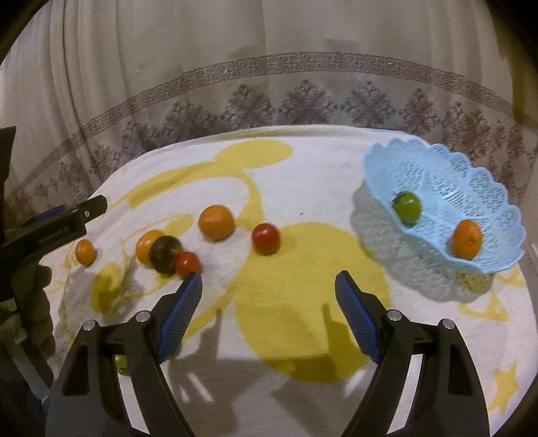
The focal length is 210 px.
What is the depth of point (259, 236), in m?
0.193
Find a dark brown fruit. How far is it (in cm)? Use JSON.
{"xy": [165, 249], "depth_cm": 18.4}
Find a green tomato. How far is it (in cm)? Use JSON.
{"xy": [406, 204], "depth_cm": 17.3}
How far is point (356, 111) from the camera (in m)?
0.438
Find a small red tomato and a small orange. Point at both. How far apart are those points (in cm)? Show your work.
Small red tomato: pixel (266, 235), depth ≈ 19.3 cm
Small orange: pixel (215, 222), depth ≈ 21.2 cm
Difference across the image ≈ 5.4 cm
Depth difference = 21.2 − 19.3 = 1.9 cm
Total distance = √(difference across the image² + depth difference²) = √(5.4² + 1.9²) = 5.7 cm
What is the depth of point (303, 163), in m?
0.315
